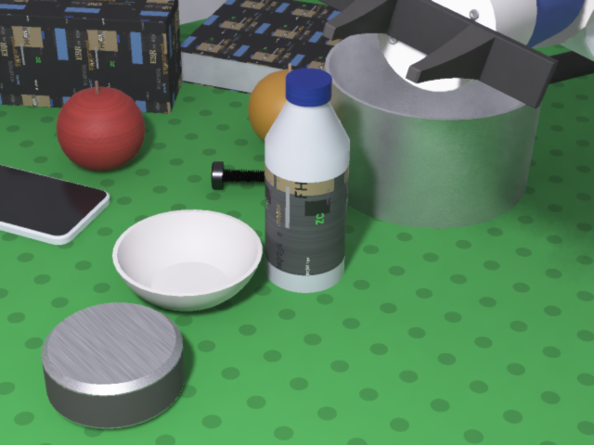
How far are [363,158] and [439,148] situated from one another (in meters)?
0.06

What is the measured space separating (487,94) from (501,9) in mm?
432

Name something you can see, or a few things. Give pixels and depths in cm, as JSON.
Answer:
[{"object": "can", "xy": [113, 365], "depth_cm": 64.4}, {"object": "bowl", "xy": [187, 258], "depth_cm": 78.5}]

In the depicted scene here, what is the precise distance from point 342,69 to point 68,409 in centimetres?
38.5

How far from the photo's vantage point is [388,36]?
0.52 metres

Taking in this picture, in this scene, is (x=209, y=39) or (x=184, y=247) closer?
(x=184, y=247)

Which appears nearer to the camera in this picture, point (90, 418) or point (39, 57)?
point (90, 418)

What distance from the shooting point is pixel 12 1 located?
0.96 metres

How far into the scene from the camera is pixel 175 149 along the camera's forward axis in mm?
924

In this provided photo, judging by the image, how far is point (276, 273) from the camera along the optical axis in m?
0.76

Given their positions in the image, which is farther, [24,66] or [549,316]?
[24,66]

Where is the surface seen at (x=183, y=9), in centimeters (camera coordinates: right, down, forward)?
(-14.6, -27.4, 140.8)

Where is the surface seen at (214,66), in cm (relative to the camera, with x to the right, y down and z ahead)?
(-7.6, -14.4, 101.0)

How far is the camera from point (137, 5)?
3.141 ft

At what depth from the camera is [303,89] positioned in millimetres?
689

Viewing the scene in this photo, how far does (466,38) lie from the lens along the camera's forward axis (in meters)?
0.48

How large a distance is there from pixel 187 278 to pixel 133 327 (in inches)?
3.96

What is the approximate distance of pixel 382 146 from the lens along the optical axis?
2.631 feet
